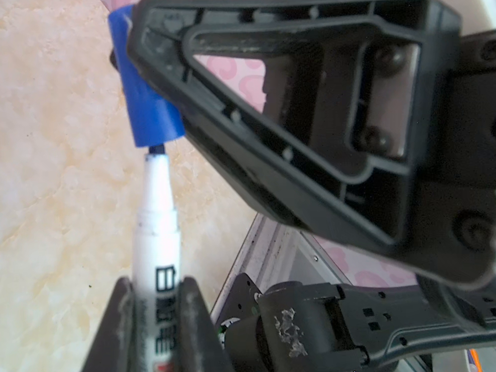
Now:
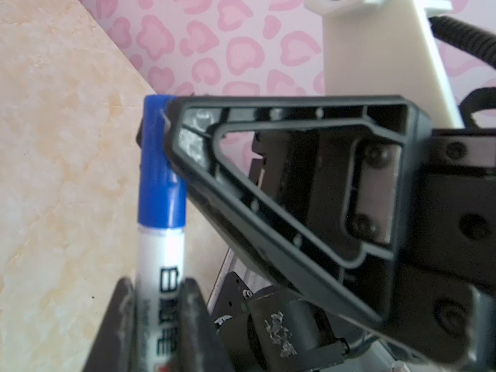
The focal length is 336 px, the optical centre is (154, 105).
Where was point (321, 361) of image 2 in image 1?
[336, 367]
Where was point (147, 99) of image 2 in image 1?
moved
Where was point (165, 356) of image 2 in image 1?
on the gripper
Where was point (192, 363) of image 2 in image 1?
on the gripper
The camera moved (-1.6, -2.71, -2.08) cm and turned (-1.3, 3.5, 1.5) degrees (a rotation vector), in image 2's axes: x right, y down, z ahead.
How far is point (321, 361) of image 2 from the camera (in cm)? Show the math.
Same point in image 1: (336, 367)
Lens distortion: small, but non-square pixels can throw off triangulation
Depth by eye ≈ 31.1 cm
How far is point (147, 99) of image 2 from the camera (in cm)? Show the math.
Same point in image 1: it moved, so can't triangulate
Depth by eye ≈ 9.8 cm
